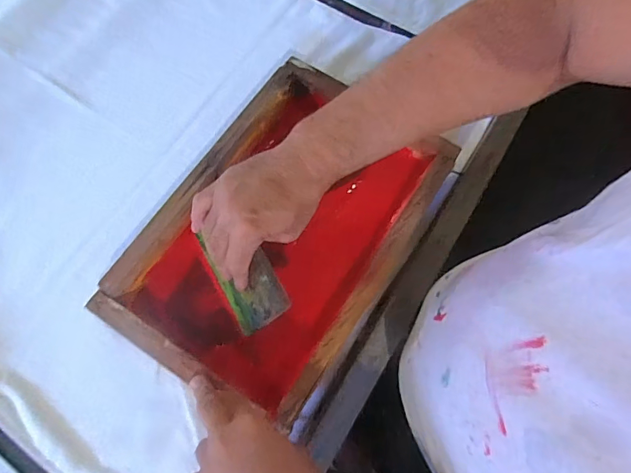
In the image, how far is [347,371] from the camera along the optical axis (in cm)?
49.6

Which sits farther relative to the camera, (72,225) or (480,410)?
(72,225)

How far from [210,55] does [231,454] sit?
0.545 m

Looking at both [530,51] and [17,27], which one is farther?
[17,27]

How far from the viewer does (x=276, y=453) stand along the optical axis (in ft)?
1.091

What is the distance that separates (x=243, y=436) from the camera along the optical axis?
0.334 meters

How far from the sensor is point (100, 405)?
0.437 metres

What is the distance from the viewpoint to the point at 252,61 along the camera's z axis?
2.028 feet

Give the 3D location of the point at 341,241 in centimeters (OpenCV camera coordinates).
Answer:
(3.0, 0.6, 53.8)

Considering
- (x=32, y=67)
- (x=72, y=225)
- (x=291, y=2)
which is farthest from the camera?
(x=291, y=2)

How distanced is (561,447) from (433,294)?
0.203 metres

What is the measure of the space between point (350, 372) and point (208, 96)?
421mm

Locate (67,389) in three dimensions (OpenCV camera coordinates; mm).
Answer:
(-278, 171, 438)

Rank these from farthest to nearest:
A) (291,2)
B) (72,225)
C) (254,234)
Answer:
(291,2), (72,225), (254,234)

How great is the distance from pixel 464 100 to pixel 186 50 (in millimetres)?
447

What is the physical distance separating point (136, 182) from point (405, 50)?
0.366 meters

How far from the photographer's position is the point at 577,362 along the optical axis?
268 mm

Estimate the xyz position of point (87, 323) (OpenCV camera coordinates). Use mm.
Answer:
(-273, 103, 471)

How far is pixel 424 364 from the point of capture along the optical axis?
1.291 ft

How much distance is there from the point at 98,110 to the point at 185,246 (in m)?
0.253

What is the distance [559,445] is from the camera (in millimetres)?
253

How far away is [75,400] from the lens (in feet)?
1.427
